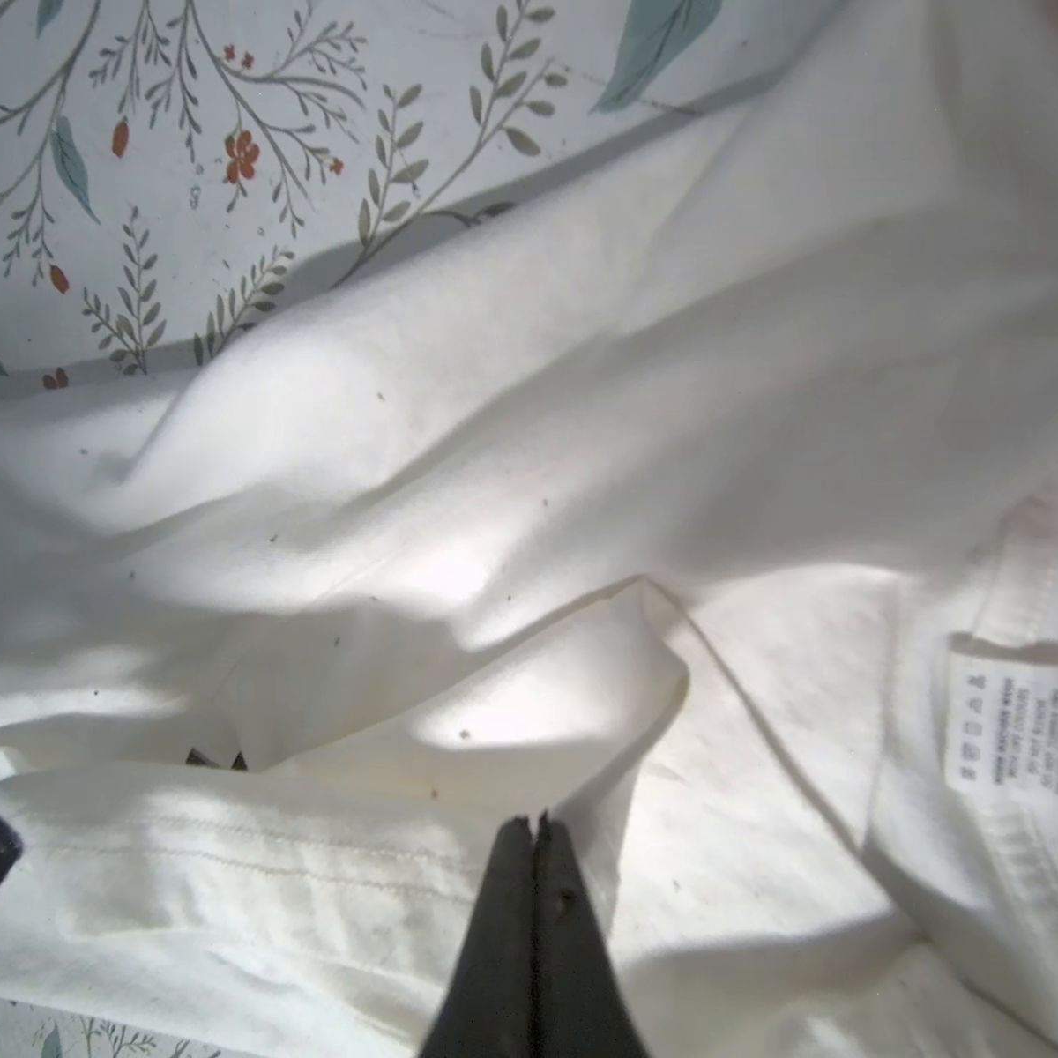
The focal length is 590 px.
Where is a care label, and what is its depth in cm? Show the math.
Pixel: (1010, 747)
Edge pixels: (1005, 791), (1016, 660)
Size in the image = √((1016 − 1005)² + (791 − 660)²) = 131 px
Real size ≈ 2.7 cm
Distance = focal length × real size / size in the image = 590 × 2.7 / 131 = 12.2 cm
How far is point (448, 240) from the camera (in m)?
0.153
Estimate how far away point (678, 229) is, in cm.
12.2
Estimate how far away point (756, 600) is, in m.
0.136
